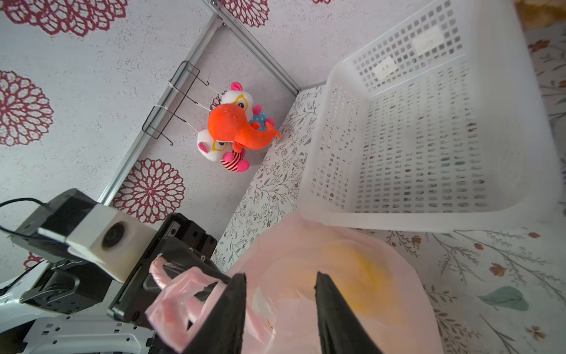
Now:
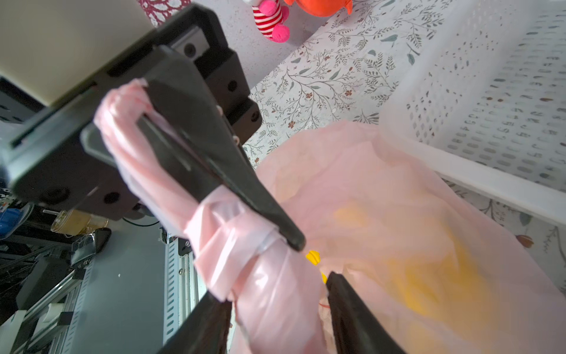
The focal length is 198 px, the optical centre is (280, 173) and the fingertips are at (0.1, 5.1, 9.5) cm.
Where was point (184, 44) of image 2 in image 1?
[170, 230]
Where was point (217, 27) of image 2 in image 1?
[181, 216]
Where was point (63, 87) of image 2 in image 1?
[127, 272]
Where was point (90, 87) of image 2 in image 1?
[139, 266]
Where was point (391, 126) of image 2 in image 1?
[306, 208]
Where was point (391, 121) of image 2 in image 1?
[305, 205]
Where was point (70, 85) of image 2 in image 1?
[130, 270]
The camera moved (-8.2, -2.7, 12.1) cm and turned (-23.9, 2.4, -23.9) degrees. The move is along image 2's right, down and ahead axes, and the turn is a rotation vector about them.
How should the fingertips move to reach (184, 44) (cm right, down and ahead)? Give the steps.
Same point in image 1: (170, 230)
Lens distortion: small, but non-square pixels can throw off triangulation
Estimated depth ≈ 9.3 cm
Right of the camera ≈ -4.5 cm
Down from the camera ≈ -5.6 cm
From the fingertips = (right, down, depth) - fingertips = (-4.5, -5.6, 9.3) - (0.1, 5.1, 9.5) = (-4.6, -10.7, -0.2) cm
Between the fingers? no
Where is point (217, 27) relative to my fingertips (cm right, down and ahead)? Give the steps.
Same point in image 1: (181, 216)
Lens distortion: small, but non-square pixels can throw off triangulation
Estimated depth ≈ 9.6 cm
Right of the camera ≈ -3.1 cm
Down from the camera ≈ -6.6 cm
From the fingertips = (right, down, depth) - fingertips = (-3.1, -6.6, 9.6) - (0.1, 5.1, 9.5) = (-3.2, -11.7, 0.1) cm
Between the fingers? no
